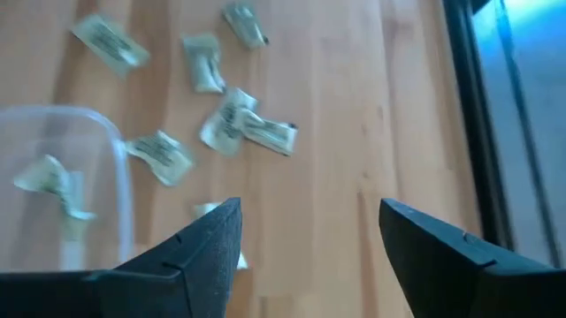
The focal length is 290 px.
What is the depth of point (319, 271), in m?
0.246
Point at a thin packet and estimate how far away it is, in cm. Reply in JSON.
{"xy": [201, 45], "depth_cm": 27.1}
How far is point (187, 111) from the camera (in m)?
0.253
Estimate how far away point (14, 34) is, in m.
0.233
